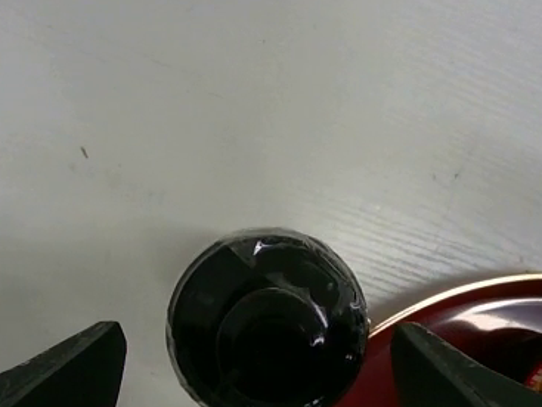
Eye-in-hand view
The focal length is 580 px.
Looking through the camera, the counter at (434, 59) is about 287 millimeters away.
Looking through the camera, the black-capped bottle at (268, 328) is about 145 millimeters away.
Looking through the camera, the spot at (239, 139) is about 275 millimeters away.
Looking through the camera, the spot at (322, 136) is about 278 millimeters away.
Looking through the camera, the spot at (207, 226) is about 269 millimeters away.
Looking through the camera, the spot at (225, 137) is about 275 millimeters away.
